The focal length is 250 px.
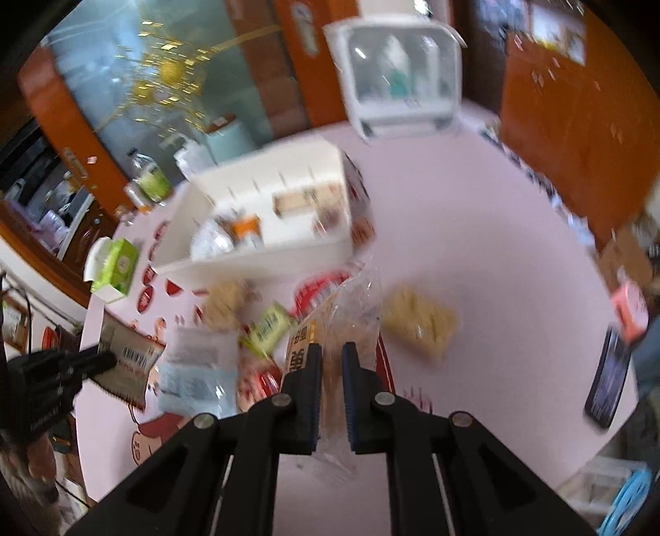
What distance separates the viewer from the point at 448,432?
0.060m

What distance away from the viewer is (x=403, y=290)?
0.296 metres

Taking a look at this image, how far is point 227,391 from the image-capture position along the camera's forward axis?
0.279 meters

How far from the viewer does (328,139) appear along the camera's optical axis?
564 millimetres

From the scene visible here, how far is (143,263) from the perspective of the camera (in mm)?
479

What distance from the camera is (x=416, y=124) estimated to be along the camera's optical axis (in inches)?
18.16

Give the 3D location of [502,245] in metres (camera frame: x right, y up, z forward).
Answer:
(0.271, 0.060, 0.327)

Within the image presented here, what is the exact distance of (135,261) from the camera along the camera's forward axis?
0.488 meters

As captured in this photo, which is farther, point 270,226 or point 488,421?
point 270,226

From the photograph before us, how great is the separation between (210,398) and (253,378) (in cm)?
7.2

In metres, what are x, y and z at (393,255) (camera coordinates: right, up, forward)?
(0.091, 0.040, 0.356)

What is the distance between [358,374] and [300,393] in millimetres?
23

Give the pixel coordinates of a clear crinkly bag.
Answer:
(351, 313)

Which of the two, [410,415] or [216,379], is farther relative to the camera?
[216,379]

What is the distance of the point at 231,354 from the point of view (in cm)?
30.2

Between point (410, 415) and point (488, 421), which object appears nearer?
point (410, 415)

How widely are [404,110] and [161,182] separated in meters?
0.645

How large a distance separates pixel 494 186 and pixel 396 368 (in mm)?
397
